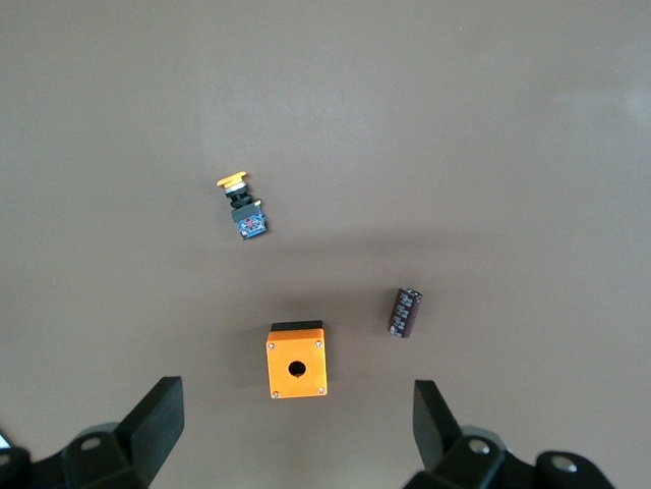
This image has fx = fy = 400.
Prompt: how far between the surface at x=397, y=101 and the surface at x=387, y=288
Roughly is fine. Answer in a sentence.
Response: That's roughly 245 mm.

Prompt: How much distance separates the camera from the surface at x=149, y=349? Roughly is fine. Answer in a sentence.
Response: The surface at x=149, y=349 sits about 547 mm away.

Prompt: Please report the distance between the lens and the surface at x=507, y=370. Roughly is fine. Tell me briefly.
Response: Looks like 569 mm.

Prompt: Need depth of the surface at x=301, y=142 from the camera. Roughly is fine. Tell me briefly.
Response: About 499 mm from the camera.

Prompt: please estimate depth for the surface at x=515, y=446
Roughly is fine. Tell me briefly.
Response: Estimated at 595 mm.

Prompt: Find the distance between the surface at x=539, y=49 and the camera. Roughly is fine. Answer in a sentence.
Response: The surface at x=539, y=49 sits about 486 mm away.

